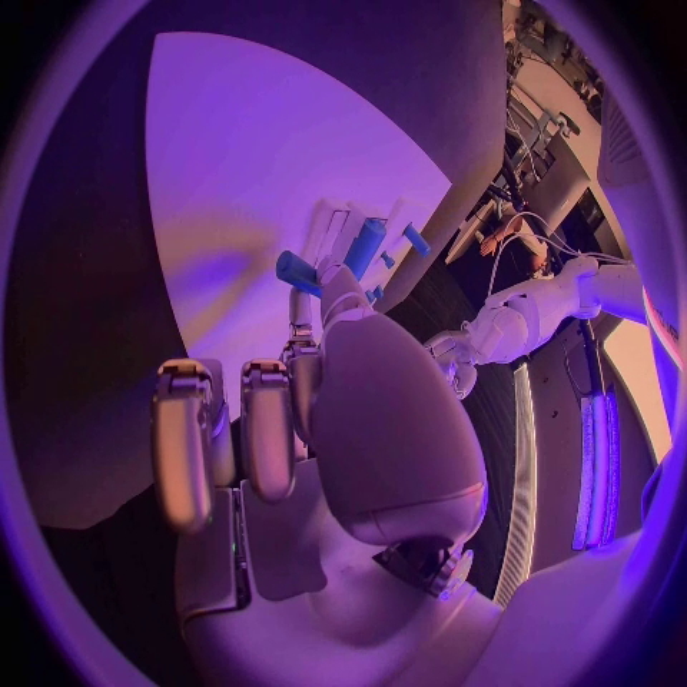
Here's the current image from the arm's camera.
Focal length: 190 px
farther item, pixel column 481, row 381 vs pixel column 301, row 203: Pixel column 481, row 381.
farther item, pixel column 448, row 344 vs pixel column 244, row 327: Pixel column 448, row 344.
farther item, pixel column 400, row 159 vs pixel column 215, row 302: Pixel column 400, row 159.
depth to pixel column 507, row 397: 1.936 m.
